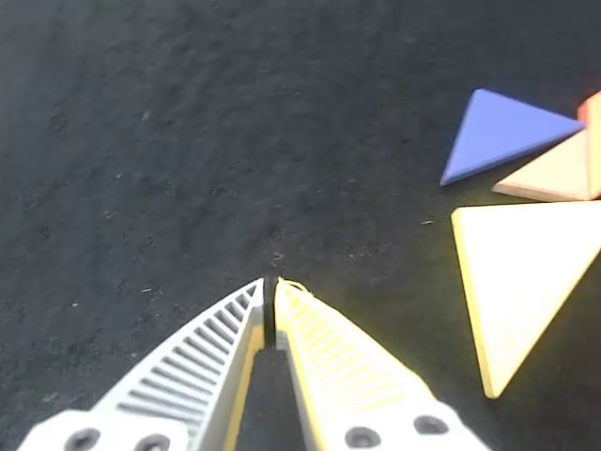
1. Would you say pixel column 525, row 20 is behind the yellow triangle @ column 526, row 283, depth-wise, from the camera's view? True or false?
True
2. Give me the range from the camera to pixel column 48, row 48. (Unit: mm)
198 millimeters
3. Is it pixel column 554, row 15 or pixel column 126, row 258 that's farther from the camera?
Pixel column 554, row 15
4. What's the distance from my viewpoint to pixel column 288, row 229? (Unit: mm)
166 millimeters
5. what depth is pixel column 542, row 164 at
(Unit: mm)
169 millimeters
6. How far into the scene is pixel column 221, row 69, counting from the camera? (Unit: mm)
194 millimeters
